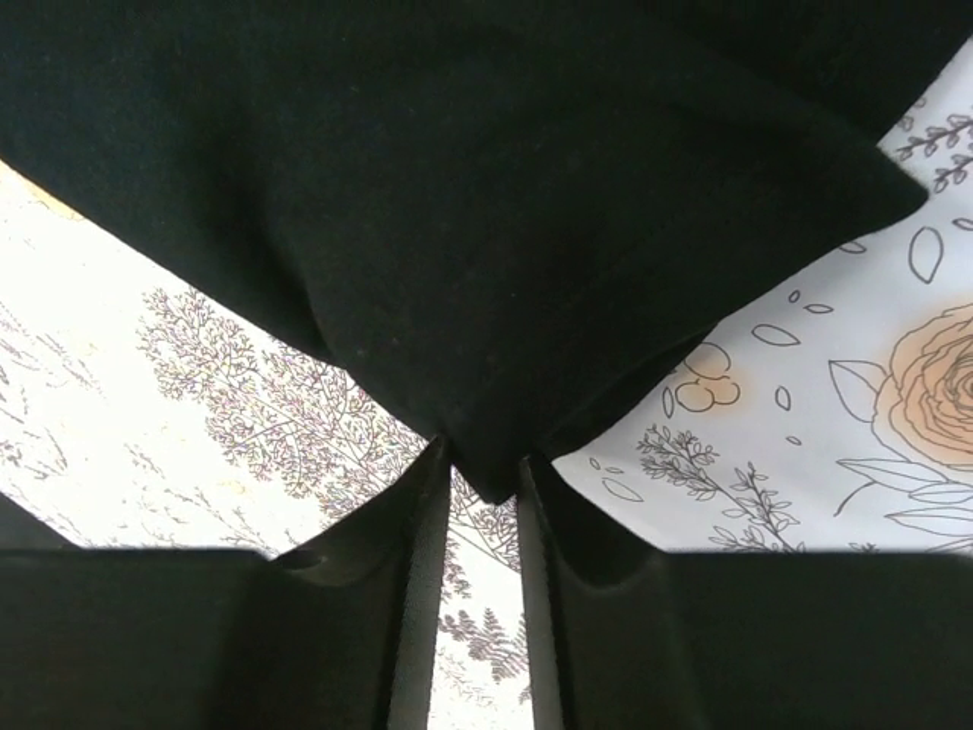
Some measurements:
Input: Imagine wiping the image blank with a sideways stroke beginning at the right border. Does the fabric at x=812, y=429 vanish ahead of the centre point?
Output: Yes
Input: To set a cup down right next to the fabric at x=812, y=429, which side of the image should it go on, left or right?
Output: Right
